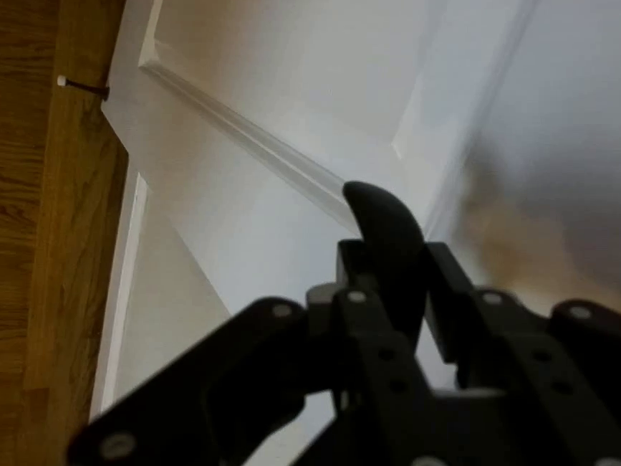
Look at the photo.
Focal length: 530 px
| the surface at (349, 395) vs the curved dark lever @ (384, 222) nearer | the surface at (349, 395) |
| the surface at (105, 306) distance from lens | 1216 millimeters |
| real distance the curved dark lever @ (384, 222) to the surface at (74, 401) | 1336 millimeters |
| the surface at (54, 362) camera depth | 1214 millimeters |
